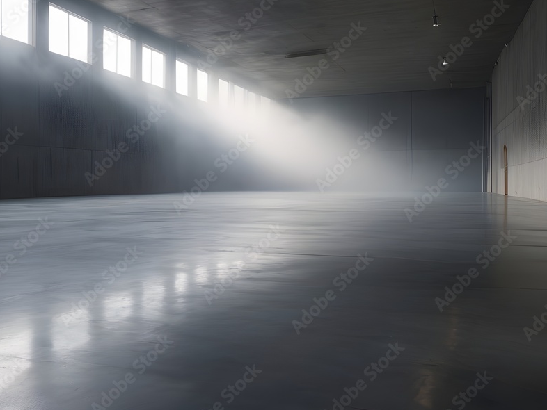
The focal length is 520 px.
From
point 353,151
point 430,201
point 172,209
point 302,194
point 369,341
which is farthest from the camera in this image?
point 353,151

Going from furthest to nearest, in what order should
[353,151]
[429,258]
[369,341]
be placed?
[353,151]
[429,258]
[369,341]

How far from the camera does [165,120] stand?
2034 centimetres

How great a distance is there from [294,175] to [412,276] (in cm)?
2774

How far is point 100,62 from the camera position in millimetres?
16812

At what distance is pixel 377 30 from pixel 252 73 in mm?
8183

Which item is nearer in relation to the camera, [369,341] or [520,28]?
[369,341]

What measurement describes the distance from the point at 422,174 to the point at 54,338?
2751 centimetres

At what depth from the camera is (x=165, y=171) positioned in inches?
816

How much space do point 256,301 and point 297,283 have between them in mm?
413

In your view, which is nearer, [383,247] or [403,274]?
[403,274]

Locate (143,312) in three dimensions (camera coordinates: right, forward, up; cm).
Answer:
(-50, 198, -41)

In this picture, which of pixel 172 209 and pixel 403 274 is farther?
pixel 172 209

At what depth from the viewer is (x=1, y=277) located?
8.97ft

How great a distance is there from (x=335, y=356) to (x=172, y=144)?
20139 millimetres

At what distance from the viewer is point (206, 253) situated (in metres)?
3.60

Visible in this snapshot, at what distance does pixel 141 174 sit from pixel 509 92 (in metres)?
13.5

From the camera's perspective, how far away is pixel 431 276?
8.81 ft

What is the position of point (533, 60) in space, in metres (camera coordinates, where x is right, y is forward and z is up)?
(6.86, 13.56, 3.81)

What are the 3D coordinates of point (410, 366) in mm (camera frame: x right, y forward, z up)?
(364, 1375, -430)

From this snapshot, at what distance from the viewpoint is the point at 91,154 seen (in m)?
16.7

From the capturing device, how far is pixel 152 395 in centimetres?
122

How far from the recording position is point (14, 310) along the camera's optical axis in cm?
202
